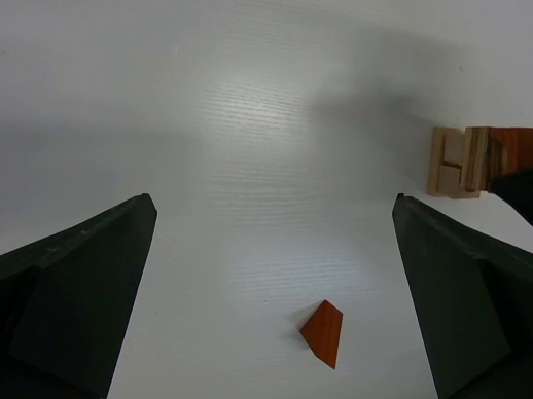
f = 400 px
How far ahead along the tool axis is the reddish-brown block seen at (321, 331) from the TCP? Give it in meters. Answer in a sentence.
Only counting the approach direction, the reddish-brown block seen at (321, 331) is forward of the fingertip plane by 0.037 meters.

Determine if the reddish-brown block seen at (321, 331) is positioned left of the end effector. True or false?
False.

